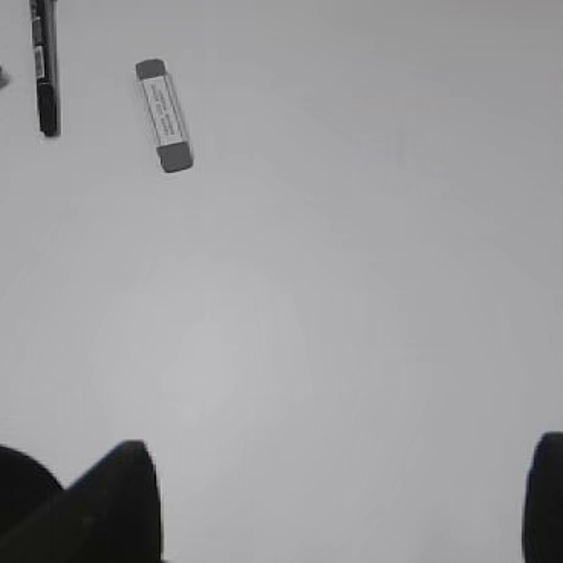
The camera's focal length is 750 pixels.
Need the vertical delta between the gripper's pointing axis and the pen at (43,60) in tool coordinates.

You need 1.7 in up.

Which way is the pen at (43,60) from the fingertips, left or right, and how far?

6.0 in to the left to line up with the pen at (43,60).

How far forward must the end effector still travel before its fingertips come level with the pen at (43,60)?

Still 12.9 in.

